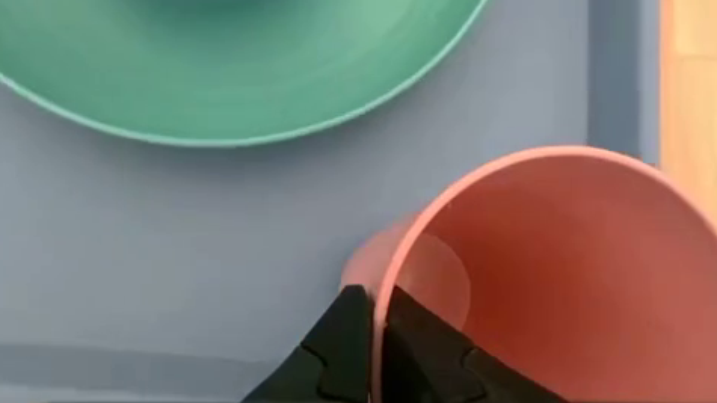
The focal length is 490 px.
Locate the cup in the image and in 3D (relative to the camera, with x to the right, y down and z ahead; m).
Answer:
(544, 301), at (0.056, 0.030, 0.152)

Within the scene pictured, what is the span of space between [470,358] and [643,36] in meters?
0.212

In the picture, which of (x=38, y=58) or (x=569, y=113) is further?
(x=569, y=113)

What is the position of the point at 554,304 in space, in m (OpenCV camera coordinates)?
(0.058, 0.031, 0.149)

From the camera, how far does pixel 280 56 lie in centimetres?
20.8

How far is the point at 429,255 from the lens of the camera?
0.592ft

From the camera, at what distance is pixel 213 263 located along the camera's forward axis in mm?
198

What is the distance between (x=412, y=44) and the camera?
0.211 meters

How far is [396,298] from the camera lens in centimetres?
9.7

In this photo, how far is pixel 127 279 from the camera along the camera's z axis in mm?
190

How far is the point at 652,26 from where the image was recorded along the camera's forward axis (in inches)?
9.00

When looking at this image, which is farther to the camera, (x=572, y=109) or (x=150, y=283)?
(x=572, y=109)

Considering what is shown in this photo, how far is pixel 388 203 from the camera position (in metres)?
0.215

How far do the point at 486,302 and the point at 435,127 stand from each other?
8.5 centimetres

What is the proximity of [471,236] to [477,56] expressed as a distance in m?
0.108

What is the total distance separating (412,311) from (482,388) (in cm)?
2.9

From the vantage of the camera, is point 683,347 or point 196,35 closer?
point 683,347

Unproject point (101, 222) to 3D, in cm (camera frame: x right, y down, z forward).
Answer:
(-10.5, 0.9, 19.2)
